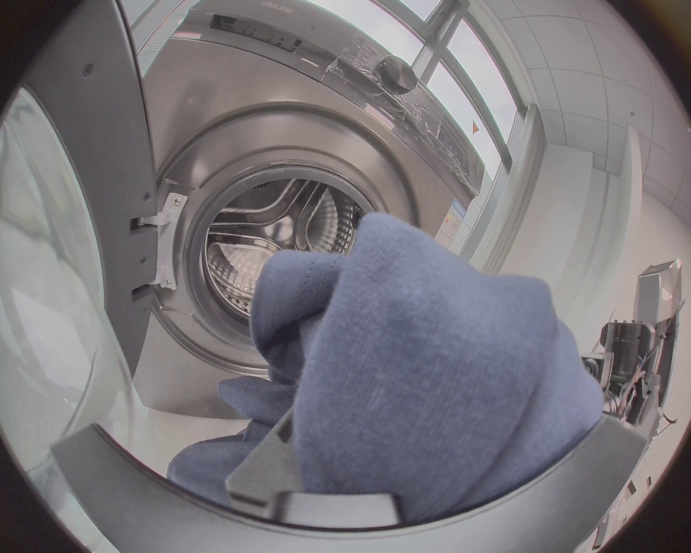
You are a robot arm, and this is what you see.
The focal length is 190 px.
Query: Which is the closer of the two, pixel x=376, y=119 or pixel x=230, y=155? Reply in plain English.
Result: Pixel x=230, y=155 is closest.
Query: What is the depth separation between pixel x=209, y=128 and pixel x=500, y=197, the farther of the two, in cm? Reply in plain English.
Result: Roughly 134.9 cm farther from the camera.
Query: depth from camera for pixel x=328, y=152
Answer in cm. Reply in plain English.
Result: It's roughly 21.3 cm from the lens.
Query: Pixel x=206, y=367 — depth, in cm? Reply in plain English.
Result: 27.2 cm or so.
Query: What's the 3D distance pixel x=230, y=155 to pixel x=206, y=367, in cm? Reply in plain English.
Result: approx 34.3 cm
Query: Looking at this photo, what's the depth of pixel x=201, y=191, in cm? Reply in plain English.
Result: The depth is 17.5 cm.
